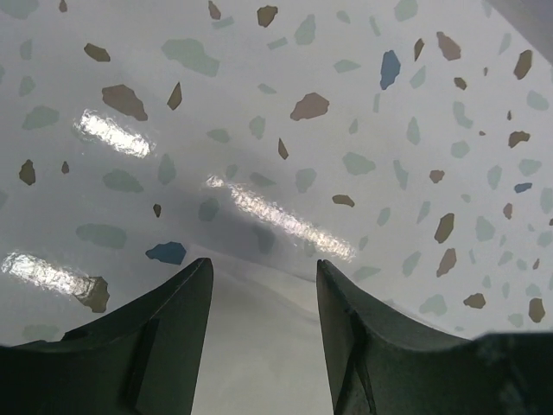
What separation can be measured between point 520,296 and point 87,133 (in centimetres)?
29.0

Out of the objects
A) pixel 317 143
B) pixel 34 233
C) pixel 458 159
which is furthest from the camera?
pixel 458 159

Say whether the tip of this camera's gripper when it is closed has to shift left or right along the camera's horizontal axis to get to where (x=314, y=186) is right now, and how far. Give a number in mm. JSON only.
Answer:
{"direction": "right", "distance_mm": 25}

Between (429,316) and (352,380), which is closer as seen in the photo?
(352,380)

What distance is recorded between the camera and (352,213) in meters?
0.19

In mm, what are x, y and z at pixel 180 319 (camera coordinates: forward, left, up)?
(98, 30, -32)

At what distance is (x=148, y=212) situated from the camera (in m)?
0.16

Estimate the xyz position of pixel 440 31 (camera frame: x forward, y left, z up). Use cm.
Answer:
(19.5, -9.3, 10.5)

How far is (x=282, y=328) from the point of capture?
0.610 feet

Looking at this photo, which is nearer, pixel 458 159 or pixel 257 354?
pixel 257 354

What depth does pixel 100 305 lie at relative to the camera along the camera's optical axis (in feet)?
0.51

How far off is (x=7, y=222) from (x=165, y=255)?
6.6 centimetres

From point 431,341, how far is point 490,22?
0.729ft

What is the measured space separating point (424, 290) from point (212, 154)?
0.509ft

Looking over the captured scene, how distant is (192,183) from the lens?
0.534 ft

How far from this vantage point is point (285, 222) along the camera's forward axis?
7.06 inches

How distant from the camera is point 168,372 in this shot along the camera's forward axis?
0.09m

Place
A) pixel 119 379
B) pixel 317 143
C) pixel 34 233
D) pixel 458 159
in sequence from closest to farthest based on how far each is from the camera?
1. pixel 119 379
2. pixel 34 233
3. pixel 317 143
4. pixel 458 159

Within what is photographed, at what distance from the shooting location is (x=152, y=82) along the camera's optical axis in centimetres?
15.2

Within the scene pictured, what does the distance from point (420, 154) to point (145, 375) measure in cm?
18.3

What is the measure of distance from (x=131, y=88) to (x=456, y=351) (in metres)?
0.16

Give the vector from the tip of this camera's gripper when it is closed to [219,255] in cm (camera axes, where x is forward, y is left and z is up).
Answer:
(2.2, 2.3, 0.2)

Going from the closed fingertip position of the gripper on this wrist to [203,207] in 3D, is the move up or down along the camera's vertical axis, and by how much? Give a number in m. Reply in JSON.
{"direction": "up", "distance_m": 0.026}

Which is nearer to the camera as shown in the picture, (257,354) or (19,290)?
(19,290)

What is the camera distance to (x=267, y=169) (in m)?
0.17

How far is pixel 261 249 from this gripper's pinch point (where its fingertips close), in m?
0.03

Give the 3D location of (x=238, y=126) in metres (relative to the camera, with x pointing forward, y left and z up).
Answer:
(0.166, 0.021, 0.041)
